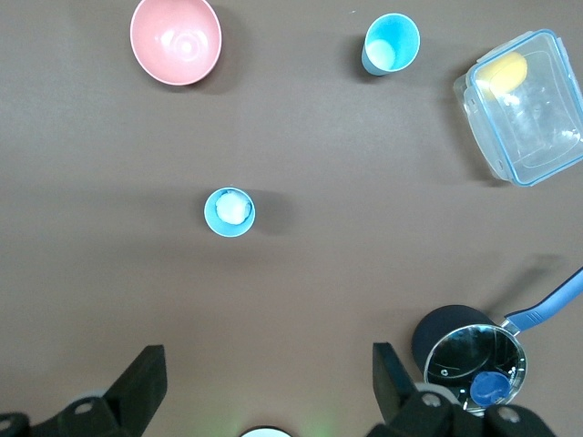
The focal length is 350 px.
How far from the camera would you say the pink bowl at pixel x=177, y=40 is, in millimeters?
Estimated at 551 mm.

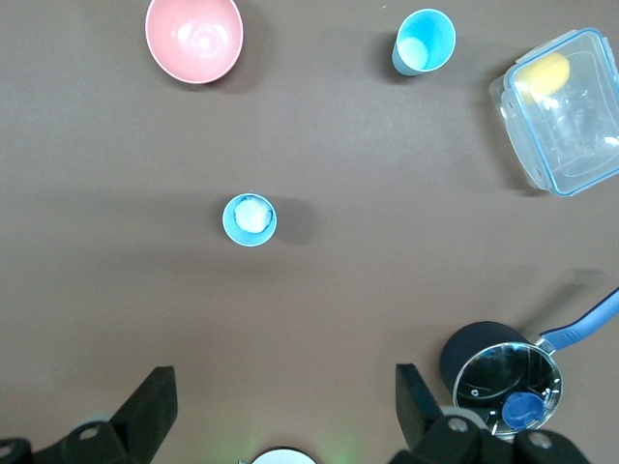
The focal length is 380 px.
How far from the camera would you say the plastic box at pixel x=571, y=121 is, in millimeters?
Estimated at 529 mm.

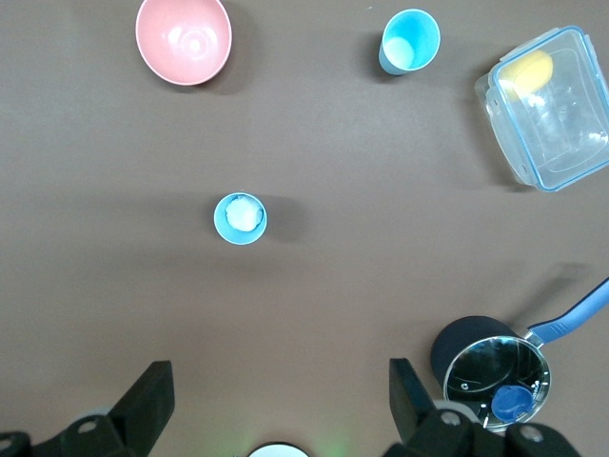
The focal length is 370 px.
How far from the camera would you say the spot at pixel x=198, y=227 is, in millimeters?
Estimated at 620 mm.

